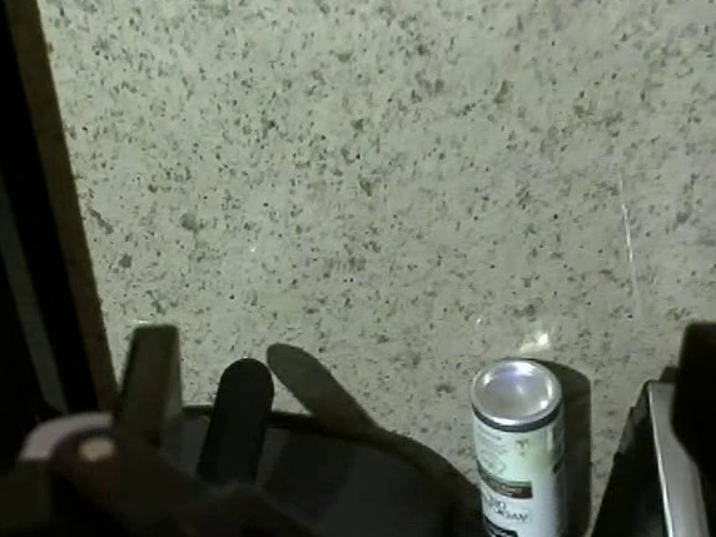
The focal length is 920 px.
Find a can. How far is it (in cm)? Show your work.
Position in the image: (520, 466)
Edge pixels: (476, 458), (564, 452)
Size in pixels = √((564 − 476)² + (458 − 452)²) = 88 px
Real size ≈ 5.1 cm
Depth = focal length × real size / size in pixels = 920 × 5.1 / 88 = 53.3 cm
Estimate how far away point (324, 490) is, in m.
0.575
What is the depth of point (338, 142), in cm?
48.9
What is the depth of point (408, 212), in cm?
50.8
